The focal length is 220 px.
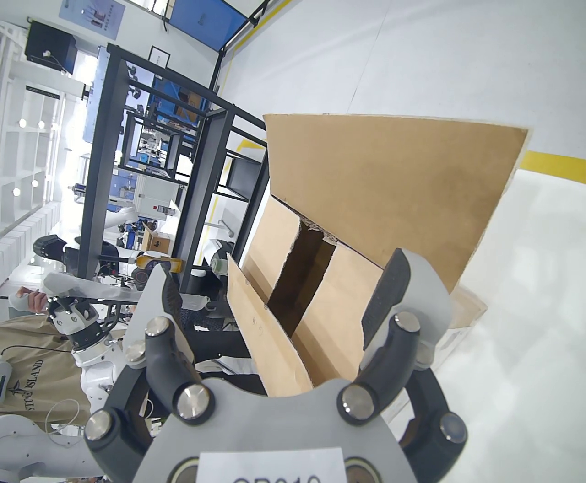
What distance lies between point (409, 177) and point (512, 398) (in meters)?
0.274

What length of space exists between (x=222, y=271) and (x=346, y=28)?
1841mm

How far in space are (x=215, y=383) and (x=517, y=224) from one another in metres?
0.338

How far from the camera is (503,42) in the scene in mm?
703

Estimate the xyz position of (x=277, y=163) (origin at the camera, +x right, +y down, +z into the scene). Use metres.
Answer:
(-0.013, -0.115, 0.319)

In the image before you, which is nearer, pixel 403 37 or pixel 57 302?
pixel 57 302

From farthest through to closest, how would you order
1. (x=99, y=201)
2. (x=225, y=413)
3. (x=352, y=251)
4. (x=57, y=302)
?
(x=99, y=201)
(x=57, y=302)
(x=352, y=251)
(x=225, y=413)

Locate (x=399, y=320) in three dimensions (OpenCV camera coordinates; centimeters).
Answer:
(3.8, 2.6, 7.3)

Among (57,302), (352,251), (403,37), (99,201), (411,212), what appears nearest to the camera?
(411,212)

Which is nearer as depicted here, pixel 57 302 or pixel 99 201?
pixel 57 302

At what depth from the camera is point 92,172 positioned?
617mm

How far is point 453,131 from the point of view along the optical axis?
116mm

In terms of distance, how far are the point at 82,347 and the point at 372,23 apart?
200.2cm

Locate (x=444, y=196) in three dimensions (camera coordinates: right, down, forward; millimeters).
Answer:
(99, -29, 133)

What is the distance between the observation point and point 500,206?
0.250 m

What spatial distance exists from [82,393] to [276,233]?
0.948m

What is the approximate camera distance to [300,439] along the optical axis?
0.167 ft

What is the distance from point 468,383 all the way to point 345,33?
202.5 centimetres

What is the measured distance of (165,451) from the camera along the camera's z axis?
1.94 inches

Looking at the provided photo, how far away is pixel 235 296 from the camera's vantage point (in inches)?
15.90

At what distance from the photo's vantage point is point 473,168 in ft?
0.373

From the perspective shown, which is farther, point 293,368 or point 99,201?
point 99,201

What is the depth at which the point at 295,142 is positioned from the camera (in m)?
0.264
